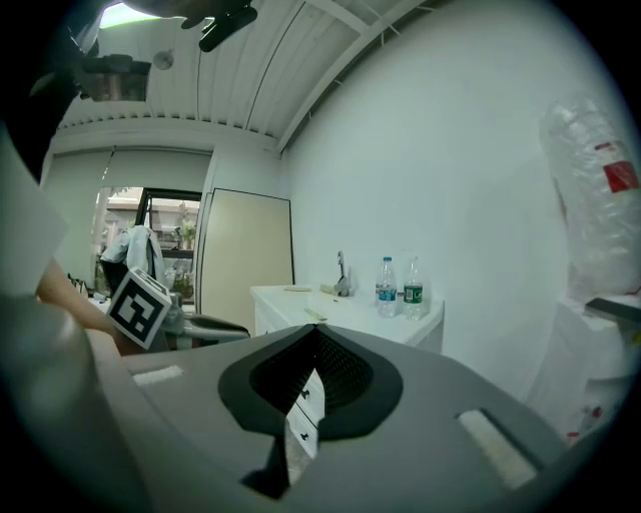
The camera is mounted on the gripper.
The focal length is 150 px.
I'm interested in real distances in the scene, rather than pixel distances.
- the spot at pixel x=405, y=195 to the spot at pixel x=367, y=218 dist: 24.5 centimeters
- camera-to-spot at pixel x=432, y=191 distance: 51.2 centimeters
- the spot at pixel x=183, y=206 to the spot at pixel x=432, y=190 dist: 277.4 centimeters
